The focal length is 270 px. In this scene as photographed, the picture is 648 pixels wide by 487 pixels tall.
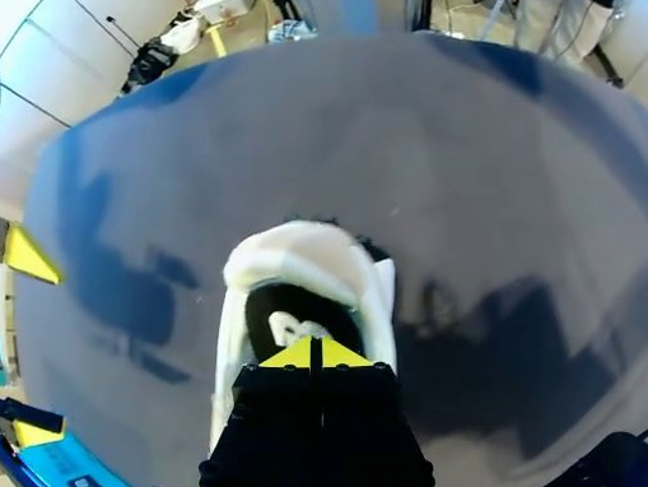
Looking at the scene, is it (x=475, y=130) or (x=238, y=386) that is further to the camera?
(x=475, y=130)

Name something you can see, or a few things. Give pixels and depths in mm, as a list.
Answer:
- dark insole [274,305]: 118 mm

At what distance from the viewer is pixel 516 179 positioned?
0.186 m

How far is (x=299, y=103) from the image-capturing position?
0.239 meters

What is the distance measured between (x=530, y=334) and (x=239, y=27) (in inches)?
86.42

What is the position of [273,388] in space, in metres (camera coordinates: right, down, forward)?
(-0.015, 0.043, 0.072)

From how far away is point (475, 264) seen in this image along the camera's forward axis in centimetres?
18.3

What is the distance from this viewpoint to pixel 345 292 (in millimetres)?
95

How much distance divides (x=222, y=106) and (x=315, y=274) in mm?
261

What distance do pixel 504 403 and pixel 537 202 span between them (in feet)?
0.566

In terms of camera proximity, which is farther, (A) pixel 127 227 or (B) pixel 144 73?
(B) pixel 144 73

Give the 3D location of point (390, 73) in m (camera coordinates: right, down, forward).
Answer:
(0.068, -0.171, 0.227)

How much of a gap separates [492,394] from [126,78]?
2.609 m

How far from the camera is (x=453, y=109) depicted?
20.8cm

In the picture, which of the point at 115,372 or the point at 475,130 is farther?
the point at 115,372

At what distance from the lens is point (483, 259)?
18.2cm

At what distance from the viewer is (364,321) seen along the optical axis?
10.4cm

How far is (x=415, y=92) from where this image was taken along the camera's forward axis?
0.715 ft
